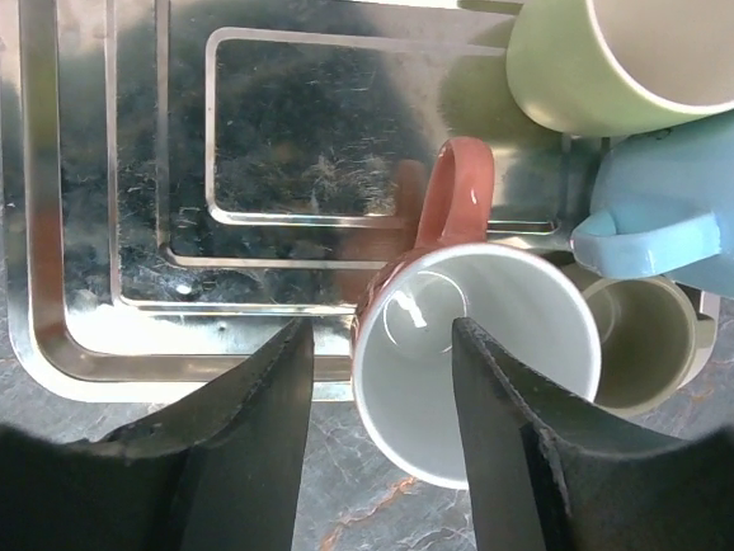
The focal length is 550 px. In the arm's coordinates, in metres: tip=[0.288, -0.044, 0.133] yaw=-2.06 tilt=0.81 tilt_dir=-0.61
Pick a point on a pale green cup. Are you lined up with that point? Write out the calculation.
Pale green cup: at (640, 47)
Going straight down, the gripper lands at: (357, 280)
Error right in the picture: about 0.123 m
Error up in the picture: about 0.104 m
Picture right, in the arm's axes = (cos(yaw), sin(yaw)) = (cos(-2.06), sin(-2.06)) = (-0.470, -0.883)
Picture up, in the arm's axes = (-sin(yaw), cos(yaw)) = (0.883, -0.470)
Move = error right * picture right + error up * picture up = 0.123 * (-0.470, -0.883) + 0.104 * (0.883, -0.470) = (0.034, -0.157) m
Goal = tip + move = (0.288, -0.044) + (0.034, -0.157) = (0.322, -0.201) m
Distance to move = sqrt(0.034^2 + (-0.157)^2) = 0.161 m
Lined up (within 0.02 m)? 0.161 >= 0.02, so no
